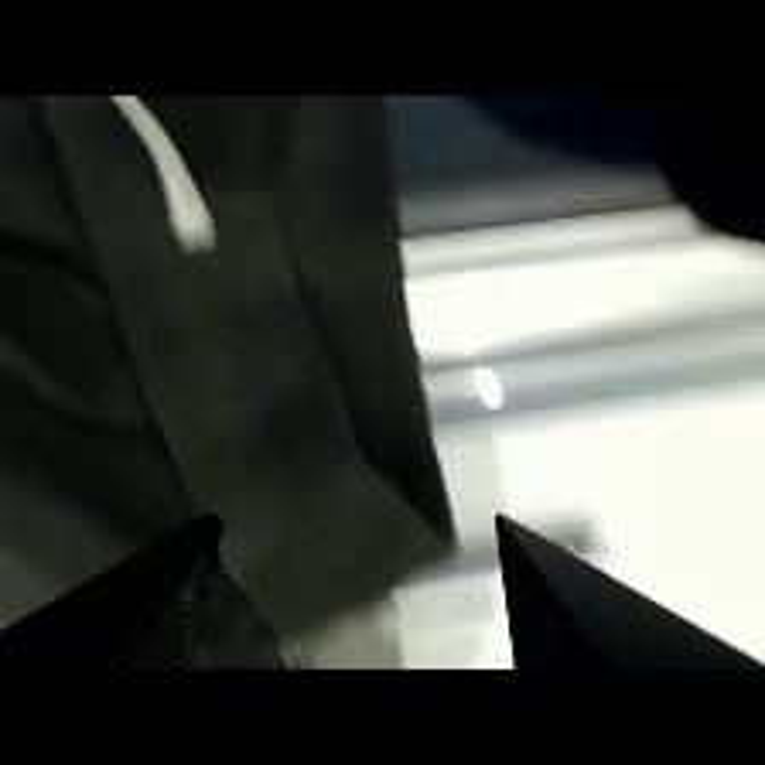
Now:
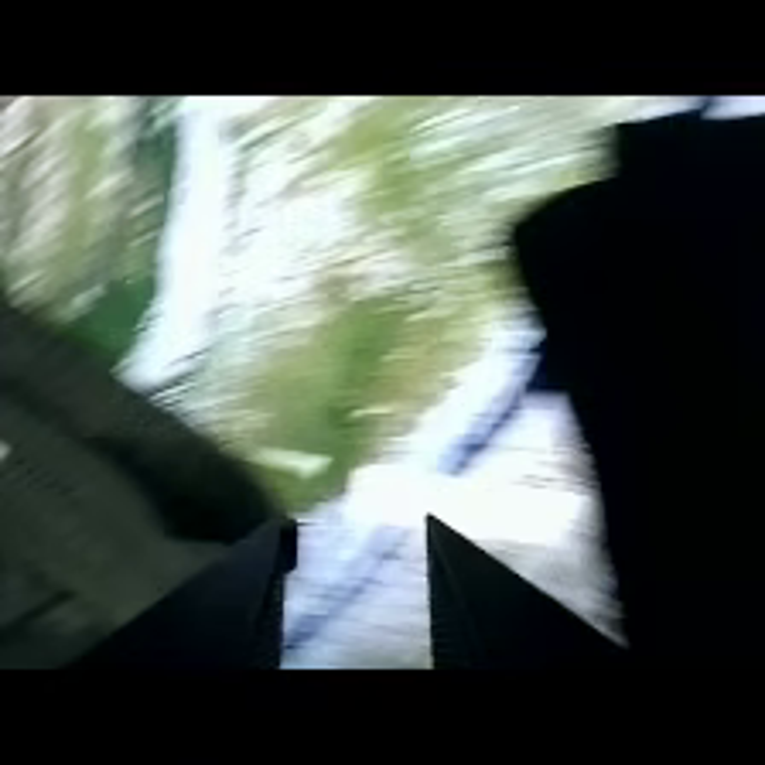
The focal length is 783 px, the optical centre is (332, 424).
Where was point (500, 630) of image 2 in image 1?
on the gripper
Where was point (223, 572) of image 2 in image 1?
on the gripper
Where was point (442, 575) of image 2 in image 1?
on the gripper
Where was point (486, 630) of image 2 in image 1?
on the gripper
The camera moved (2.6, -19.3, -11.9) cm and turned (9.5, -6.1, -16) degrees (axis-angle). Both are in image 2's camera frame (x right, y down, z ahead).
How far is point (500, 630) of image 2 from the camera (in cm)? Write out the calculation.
In image 1: it moves with the camera, so can't triangulate
Depth ≈ 13.5 cm
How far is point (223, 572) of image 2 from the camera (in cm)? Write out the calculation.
In image 1: it moves with the camera, so can't triangulate
Depth ≈ 15.7 cm
